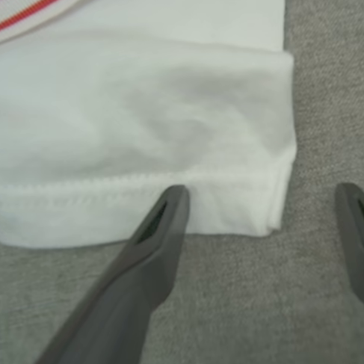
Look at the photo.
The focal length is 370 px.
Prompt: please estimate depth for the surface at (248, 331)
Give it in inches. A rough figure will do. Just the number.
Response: 4

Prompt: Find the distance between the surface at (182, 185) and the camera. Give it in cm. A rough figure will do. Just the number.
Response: 10

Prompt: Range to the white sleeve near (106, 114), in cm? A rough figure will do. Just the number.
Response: 10

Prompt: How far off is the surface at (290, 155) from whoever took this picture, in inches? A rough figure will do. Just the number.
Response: 4

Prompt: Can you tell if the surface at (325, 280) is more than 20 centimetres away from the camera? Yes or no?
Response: No.

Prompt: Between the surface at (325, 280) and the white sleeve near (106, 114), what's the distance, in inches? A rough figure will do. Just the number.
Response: 3

